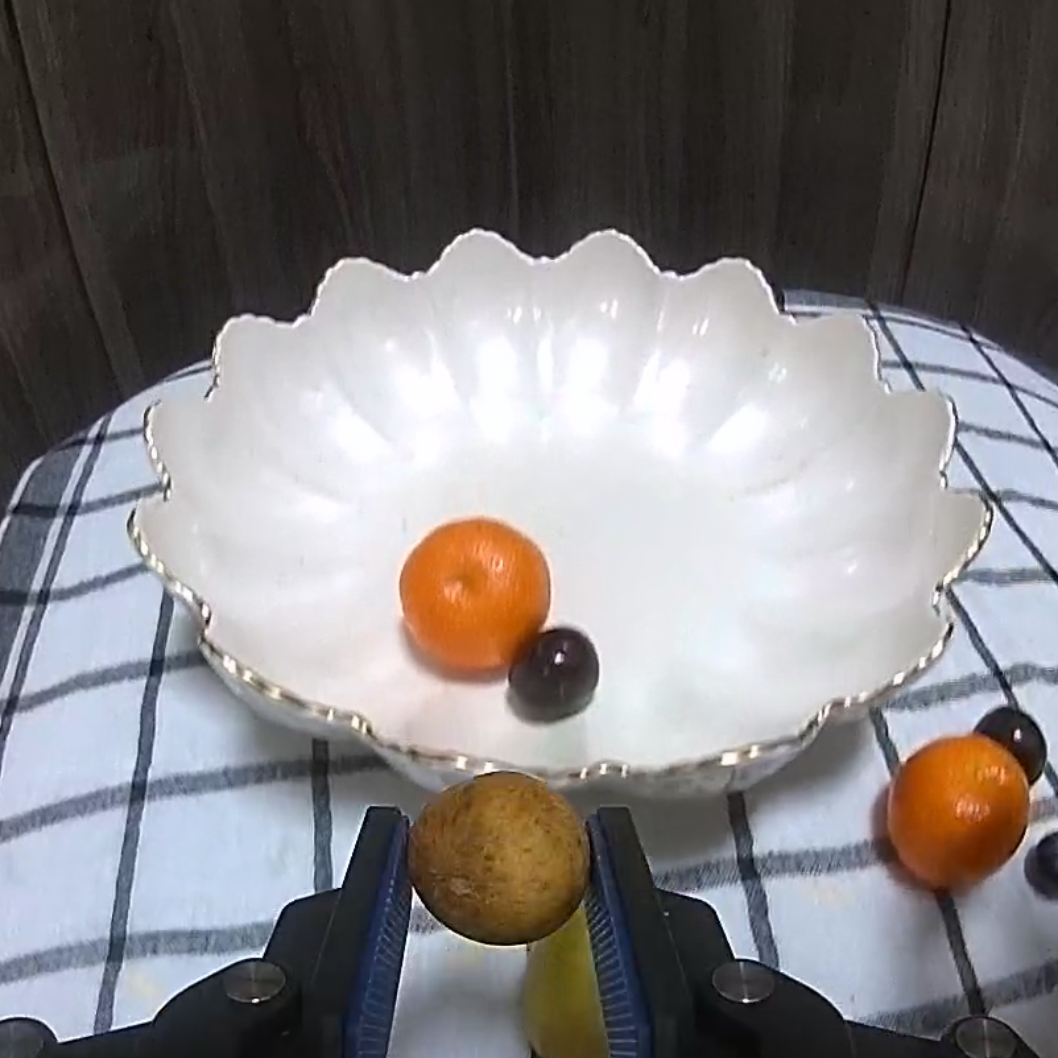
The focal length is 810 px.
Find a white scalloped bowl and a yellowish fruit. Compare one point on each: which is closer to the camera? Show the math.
White scalloped bowl: at (751, 528), depth ≈ 30.1 cm
Yellowish fruit: at (501, 860), depth ≈ 10.3 cm
Comparison: 10.3 < 30.1
Closer: yellowish fruit
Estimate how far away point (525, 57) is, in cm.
60.2
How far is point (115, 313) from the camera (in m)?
0.470
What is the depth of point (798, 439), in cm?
31.3
